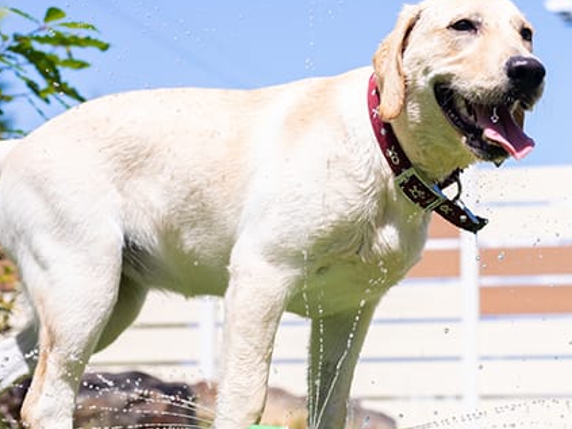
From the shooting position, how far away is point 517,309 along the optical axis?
8.55m

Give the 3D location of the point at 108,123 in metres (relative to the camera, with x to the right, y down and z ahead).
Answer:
(-0.63, -0.32, 4.01)

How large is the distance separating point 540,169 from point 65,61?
4208mm

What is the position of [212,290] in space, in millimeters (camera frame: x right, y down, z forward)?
(-260, 270, 3979)

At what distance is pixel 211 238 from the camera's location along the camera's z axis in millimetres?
3815

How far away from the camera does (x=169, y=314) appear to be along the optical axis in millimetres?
8957

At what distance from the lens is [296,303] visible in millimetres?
3693

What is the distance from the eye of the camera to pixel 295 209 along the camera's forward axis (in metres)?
3.46

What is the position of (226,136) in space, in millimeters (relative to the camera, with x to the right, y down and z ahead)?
(-206, -271, 3857)

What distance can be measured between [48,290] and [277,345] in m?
5.06

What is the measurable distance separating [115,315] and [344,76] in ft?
4.26

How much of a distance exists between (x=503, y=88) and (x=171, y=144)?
1.26 metres

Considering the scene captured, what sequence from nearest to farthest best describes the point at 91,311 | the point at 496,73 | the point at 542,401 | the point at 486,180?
the point at 496,73, the point at 91,311, the point at 486,180, the point at 542,401

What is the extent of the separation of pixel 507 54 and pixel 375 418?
5.10 m

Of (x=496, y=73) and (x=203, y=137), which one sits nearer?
(x=496, y=73)

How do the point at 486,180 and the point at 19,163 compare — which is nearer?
the point at 19,163

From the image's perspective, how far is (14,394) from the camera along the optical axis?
6649 mm

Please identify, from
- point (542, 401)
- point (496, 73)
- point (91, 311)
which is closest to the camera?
point (496, 73)

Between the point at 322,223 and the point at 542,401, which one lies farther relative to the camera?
the point at 542,401

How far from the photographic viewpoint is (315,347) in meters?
3.95

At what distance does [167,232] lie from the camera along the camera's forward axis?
154 inches

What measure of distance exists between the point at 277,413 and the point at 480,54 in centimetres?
512

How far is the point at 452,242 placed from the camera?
8.71 meters
